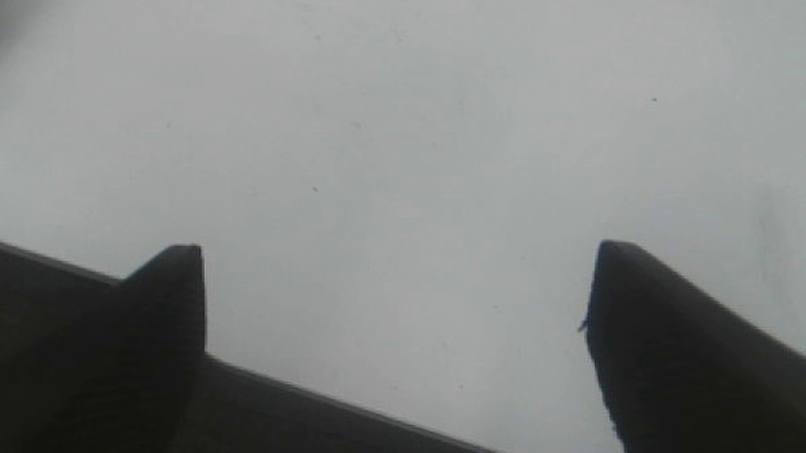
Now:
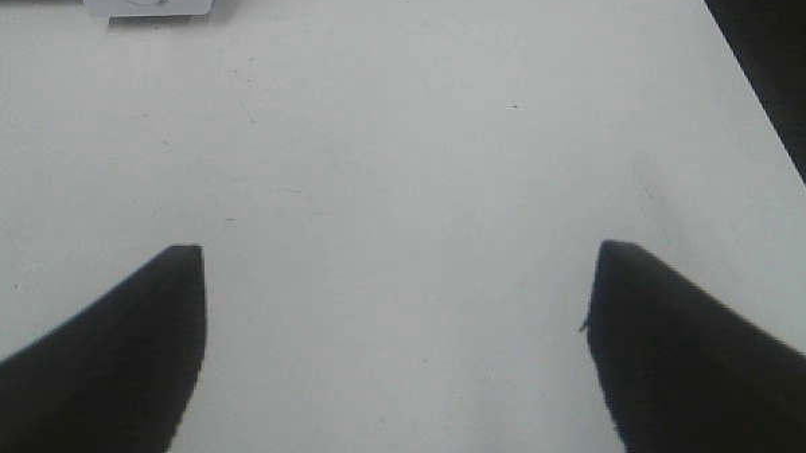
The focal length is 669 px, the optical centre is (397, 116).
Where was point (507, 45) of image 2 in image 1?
[668, 35]
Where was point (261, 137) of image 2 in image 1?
[403, 57]
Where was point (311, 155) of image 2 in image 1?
[444, 87]
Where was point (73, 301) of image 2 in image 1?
[210, 151]
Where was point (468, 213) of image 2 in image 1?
[576, 188]
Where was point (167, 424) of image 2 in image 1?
on the gripper
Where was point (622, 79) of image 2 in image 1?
[777, 106]
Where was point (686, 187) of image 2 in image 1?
[805, 234]
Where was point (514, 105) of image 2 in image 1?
[655, 99]
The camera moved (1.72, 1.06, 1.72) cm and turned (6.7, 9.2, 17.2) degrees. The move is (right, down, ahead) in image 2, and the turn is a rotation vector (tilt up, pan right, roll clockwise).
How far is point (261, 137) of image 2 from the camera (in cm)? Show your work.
In image 1: (403, 57)
Lens distortion: small
With the camera's turn undone = (403, 57) rotated by (-6.7, -9.2, -17.2) degrees = (290, 151)
Disparity in x = 290 − 261 = 29 px
Pixels from centre = 290 − 397 = -107 px
Depth = (focal length × move right − pixels from centre × move ahead) / disparity = (669 × 1.72 − (-107) × 1.72) / 29 = (1150.68 − (-184.04)) / 29 = 1334.72 / 29 = 46.0 cm
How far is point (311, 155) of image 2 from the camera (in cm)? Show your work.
In image 1: (444, 87)
Lens distortion: small
With the camera's turn undone = (444, 87) rotated by (-6.7, -9.2, -17.2) degrees = (339, 168)
Disparity in x = 339 − 311 = 28 px
Pixels from centre = 339 − 397 = -58 px
Depth = (focal length × move right − pixels from centre × move ahead) / disparity = (669 × 1.72 − (-58) × 1.72) / 28 = (1150.68 − (-99.76)) / 28 = 1250.44 / 28 = 44.7 cm
